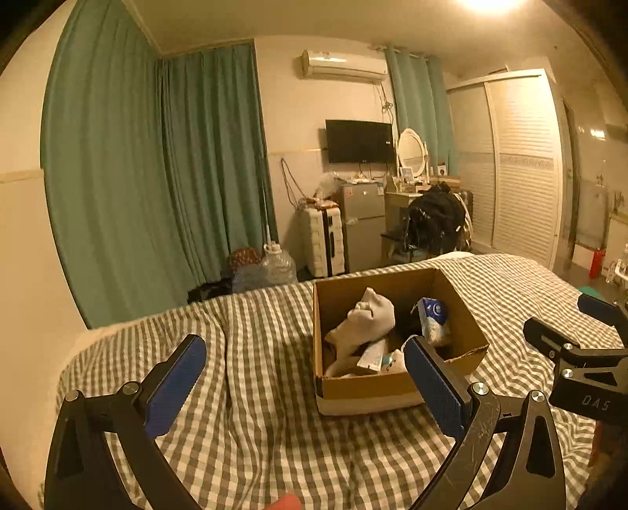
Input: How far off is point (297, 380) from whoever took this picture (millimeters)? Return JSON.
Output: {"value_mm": 334}
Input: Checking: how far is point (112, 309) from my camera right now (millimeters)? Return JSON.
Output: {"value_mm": 791}
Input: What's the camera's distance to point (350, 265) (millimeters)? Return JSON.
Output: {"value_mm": 2097}
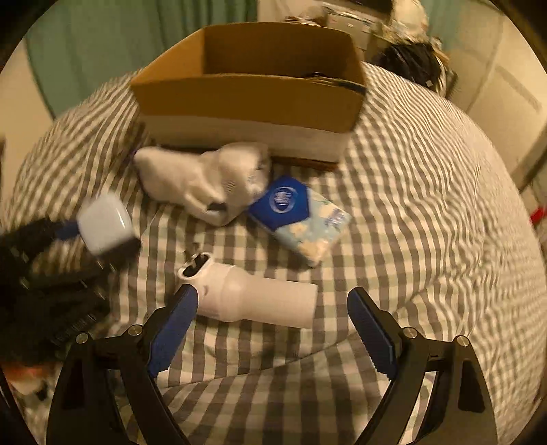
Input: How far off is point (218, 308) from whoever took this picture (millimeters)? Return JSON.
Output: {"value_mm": 130}
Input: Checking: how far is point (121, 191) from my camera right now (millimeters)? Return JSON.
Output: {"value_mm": 196}
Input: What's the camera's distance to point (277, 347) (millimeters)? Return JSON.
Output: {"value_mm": 141}
